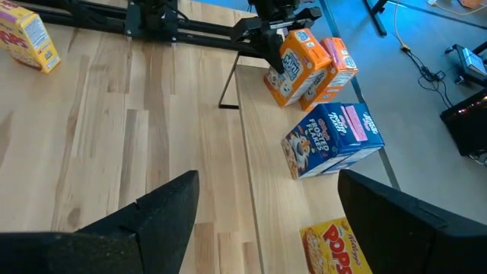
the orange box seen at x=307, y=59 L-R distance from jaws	Right: 80 mm.
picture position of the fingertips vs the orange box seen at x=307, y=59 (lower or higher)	Lower.
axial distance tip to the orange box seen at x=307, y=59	305 mm.
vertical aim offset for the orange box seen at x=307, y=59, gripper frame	Up: 34 mm.
